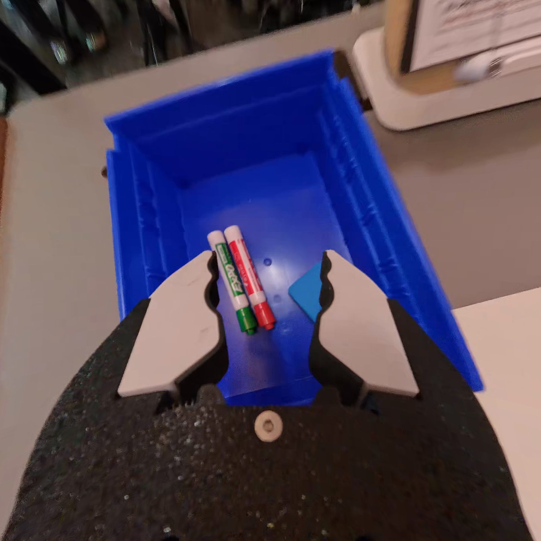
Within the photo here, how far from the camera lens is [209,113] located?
22.0cm

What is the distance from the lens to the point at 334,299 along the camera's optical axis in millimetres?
89

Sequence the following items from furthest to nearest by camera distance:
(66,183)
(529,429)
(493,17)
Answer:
(66,183) > (529,429) > (493,17)

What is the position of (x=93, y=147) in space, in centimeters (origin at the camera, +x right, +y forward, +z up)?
(-25.8, 33.0, 17.9)

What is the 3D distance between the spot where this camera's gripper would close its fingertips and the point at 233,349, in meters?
0.147

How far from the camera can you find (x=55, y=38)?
4.433 ft

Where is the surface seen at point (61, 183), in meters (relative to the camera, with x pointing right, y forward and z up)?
(-0.296, 0.322, 0.124)

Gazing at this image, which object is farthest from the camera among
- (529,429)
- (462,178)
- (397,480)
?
(462,178)

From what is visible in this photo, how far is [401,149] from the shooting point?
11.07 inches

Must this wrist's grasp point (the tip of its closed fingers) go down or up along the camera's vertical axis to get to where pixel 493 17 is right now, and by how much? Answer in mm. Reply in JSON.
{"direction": "up", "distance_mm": 168}

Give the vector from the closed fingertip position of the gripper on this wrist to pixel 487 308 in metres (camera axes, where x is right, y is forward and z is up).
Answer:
(0.221, 0.087, -0.050)

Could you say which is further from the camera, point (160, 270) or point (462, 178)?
point (462, 178)

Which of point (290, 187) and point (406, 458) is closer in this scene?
point (406, 458)

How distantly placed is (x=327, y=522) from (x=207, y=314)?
0.199 ft

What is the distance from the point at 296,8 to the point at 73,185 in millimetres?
1623

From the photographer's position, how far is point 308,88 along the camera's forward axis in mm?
219

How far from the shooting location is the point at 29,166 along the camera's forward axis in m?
0.334

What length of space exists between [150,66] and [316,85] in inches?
65.23

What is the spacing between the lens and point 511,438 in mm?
206

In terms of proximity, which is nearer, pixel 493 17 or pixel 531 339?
pixel 493 17

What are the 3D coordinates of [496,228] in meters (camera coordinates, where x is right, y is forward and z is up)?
(0.247, 0.248, 0.045)

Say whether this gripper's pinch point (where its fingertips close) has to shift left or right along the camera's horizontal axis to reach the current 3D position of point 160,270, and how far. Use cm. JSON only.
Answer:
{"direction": "left", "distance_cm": 10.3}

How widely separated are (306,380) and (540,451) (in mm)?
211

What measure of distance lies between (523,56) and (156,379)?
306mm

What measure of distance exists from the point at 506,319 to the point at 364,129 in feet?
0.764

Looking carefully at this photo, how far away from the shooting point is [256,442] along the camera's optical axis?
0.047m

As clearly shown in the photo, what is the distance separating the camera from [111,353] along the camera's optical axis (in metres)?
0.068
